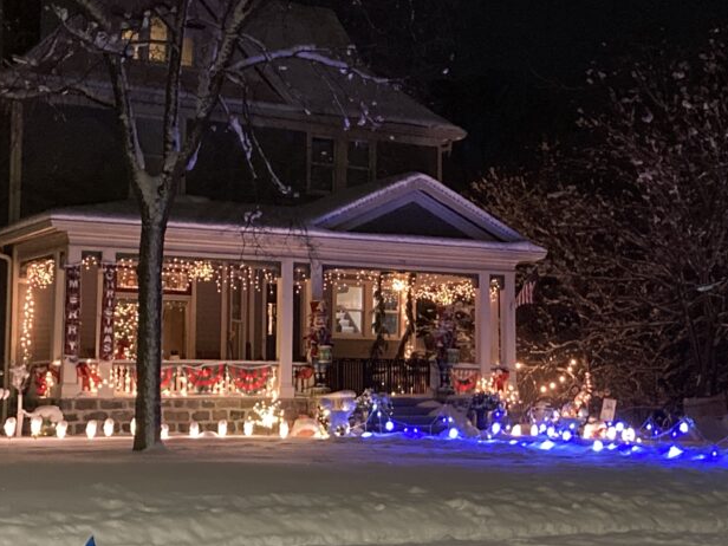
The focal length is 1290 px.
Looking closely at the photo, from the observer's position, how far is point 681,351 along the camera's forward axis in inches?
1141

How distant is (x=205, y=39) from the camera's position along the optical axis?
2478 cm

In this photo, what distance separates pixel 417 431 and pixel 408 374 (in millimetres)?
3109

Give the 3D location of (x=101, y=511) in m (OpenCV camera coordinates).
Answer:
(-2.17, 1.97, 10.71)

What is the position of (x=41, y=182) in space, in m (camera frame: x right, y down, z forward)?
(-5.85, -1.64, 23.75)

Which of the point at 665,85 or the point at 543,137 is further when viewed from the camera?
the point at 543,137

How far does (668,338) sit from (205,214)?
36.1 ft

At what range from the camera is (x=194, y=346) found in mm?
25596

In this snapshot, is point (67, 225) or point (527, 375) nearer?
point (67, 225)

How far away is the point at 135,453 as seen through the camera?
15.7 meters

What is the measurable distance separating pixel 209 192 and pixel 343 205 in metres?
3.34

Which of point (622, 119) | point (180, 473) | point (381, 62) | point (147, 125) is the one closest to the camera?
point (180, 473)

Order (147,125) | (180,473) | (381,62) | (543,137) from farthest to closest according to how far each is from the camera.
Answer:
(543,137) → (147,125) → (381,62) → (180,473)

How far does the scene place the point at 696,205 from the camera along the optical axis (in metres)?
26.9

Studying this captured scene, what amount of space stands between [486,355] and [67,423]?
7.77 meters

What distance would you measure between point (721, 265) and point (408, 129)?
7159 millimetres

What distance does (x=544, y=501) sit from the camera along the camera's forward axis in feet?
41.1

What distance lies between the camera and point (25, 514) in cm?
1029

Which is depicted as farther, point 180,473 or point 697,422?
point 697,422

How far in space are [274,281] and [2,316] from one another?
17.0ft

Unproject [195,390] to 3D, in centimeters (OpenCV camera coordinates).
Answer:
(-288, 202, 2218)

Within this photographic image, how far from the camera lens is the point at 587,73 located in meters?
29.5

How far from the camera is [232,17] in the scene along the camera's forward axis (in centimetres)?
1723
